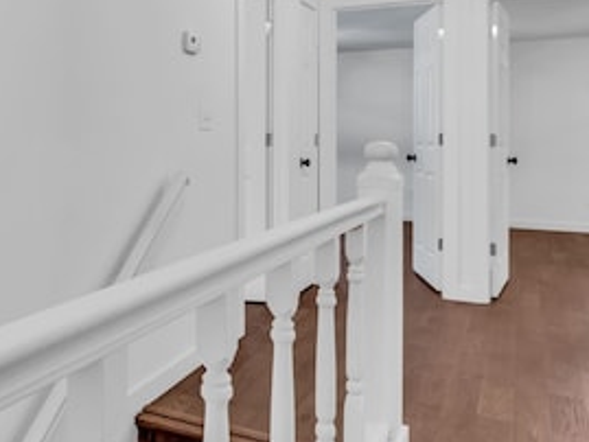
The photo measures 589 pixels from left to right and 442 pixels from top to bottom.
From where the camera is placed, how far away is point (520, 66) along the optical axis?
7.33 m

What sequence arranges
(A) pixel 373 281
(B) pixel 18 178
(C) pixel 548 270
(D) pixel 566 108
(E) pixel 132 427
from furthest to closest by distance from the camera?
(D) pixel 566 108 → (C) pixel 548 270 → (E) pixel 132 427 → (A) pixel 373 281 → (B) pixel 18 178

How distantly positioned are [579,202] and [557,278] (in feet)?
8.28

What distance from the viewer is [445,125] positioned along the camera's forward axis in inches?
167

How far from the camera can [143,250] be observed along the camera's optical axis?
7.61ft

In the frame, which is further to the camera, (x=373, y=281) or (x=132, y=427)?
(x=132, y=427)

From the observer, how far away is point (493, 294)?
4.45m

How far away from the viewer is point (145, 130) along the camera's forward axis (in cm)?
240

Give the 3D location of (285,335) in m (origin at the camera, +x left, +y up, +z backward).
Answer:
(0.02, -0.20, -1.23)

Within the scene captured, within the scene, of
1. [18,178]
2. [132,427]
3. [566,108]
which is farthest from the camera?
[566,108]

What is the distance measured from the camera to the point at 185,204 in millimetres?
2724

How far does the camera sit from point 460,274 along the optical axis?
4309mm

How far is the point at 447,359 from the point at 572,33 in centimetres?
485

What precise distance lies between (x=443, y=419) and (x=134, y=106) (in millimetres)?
1597

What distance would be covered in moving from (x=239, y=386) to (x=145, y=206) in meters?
0.87

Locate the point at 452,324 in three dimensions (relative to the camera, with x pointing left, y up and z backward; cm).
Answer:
(-79, -53, -385)

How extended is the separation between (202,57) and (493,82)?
83.3 inches

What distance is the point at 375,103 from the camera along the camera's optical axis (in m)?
7.29

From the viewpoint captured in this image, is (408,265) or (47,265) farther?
(408,265)

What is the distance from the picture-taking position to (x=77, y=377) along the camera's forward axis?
688 mm

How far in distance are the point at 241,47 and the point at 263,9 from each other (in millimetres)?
777

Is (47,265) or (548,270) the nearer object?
(47,265)

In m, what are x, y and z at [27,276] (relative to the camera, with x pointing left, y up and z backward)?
(0.76, -0.16, -1.83)
